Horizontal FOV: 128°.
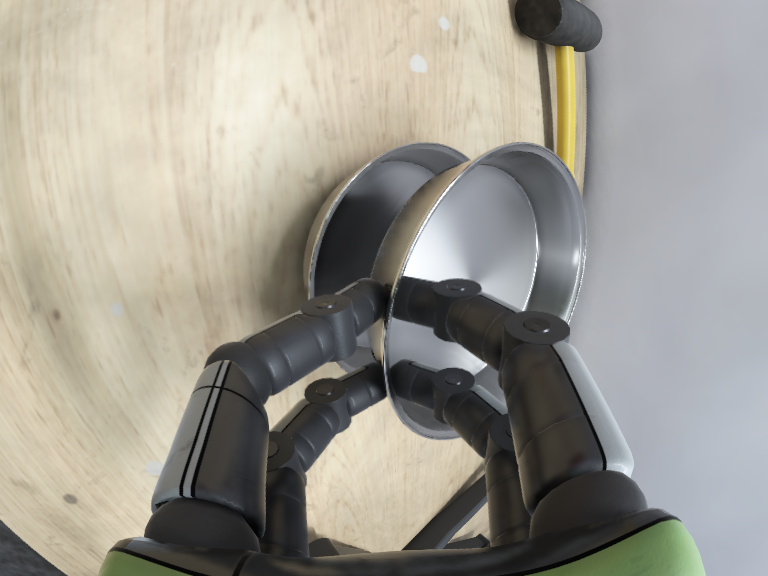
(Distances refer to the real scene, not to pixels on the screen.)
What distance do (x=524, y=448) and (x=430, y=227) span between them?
11.2 cm

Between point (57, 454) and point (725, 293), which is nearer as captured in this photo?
point (57, 454)

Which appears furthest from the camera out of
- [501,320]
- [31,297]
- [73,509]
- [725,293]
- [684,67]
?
[725,293]

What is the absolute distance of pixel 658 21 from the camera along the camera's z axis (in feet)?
0.754

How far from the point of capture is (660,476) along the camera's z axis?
375 millimetres

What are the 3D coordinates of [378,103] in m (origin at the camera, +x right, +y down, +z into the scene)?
(-0.003, -0.115, 0.194)

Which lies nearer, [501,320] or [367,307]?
[501,320]

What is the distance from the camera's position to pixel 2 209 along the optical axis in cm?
8.6

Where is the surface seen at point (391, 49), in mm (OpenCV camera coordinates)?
(5, -153, 184)

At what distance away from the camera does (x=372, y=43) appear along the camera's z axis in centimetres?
17.6

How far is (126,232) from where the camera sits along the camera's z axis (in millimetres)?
133

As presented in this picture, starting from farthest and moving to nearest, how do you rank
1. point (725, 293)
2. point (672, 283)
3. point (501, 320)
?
point (672, 283) → point (725, 293) → point (501, 320)

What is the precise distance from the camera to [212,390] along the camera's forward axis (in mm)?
63

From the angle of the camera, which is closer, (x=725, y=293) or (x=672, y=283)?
(x=725, y=293)

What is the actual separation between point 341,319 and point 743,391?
0.522 m

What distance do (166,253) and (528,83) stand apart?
33.2 centimetres

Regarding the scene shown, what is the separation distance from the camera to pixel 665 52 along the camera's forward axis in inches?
9.58

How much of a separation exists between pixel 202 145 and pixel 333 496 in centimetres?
31.2

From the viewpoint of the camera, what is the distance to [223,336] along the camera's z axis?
18.2 cm

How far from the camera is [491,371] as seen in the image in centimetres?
20.8

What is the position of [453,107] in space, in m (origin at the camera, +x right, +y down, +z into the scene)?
(0.052, -0.134, 0.229)

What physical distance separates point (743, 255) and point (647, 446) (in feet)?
1.074

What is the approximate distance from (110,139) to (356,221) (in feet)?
0.468
